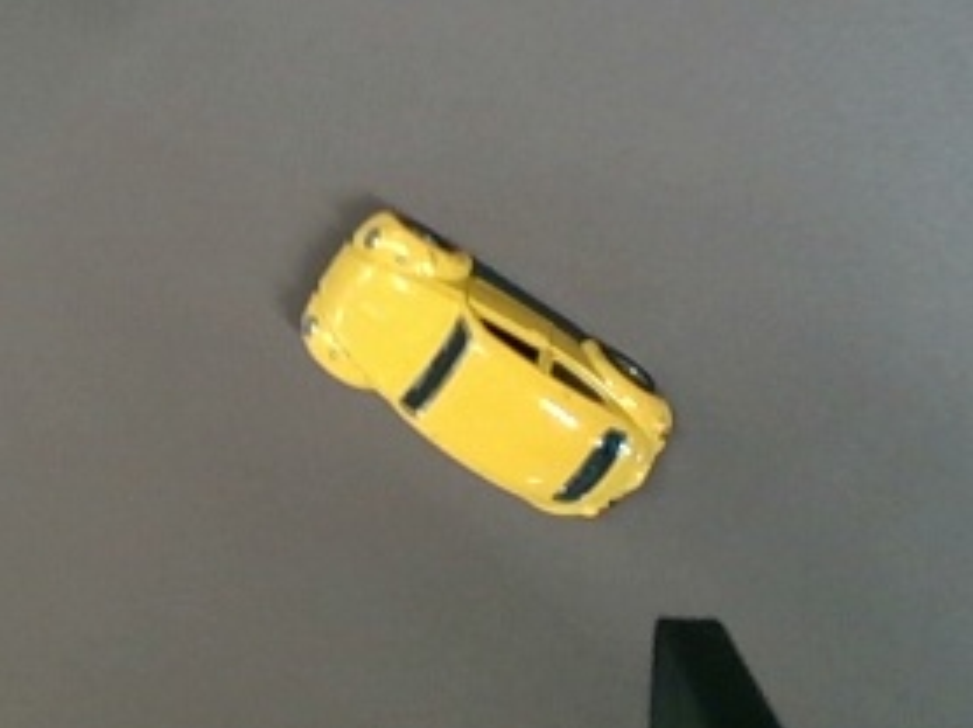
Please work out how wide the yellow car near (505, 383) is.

5.1 centimeters

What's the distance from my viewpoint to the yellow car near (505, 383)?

36.2 centimeters

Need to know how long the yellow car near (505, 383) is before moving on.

10.7 centimeters

